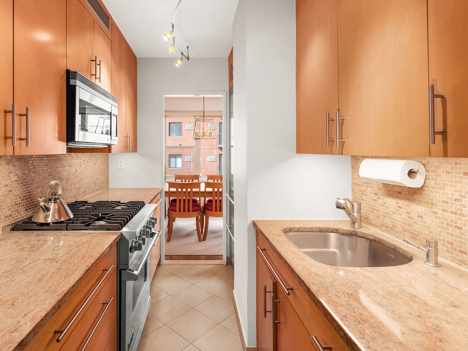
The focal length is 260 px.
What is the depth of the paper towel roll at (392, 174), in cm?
119.3
